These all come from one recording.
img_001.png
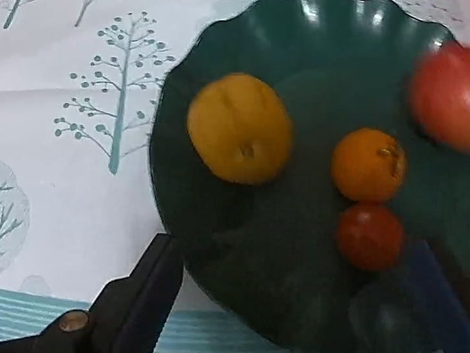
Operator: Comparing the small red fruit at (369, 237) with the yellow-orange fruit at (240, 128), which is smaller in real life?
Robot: The small red fruit
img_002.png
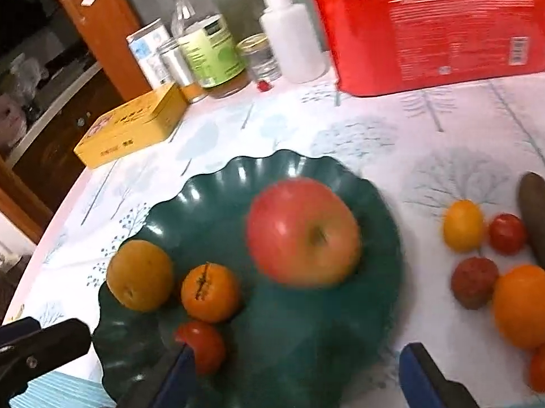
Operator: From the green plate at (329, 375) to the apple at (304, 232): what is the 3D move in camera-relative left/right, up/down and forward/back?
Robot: Left: 1.3 cm, up: 7.8 cm, forward: 1.8 cm
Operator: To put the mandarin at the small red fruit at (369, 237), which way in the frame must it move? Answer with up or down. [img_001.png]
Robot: Down
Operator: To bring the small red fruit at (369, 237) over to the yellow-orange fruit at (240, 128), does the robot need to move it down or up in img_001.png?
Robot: Up
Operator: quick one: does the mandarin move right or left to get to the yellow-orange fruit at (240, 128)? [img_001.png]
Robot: Left
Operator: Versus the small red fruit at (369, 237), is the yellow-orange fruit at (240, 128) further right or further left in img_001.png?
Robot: Left
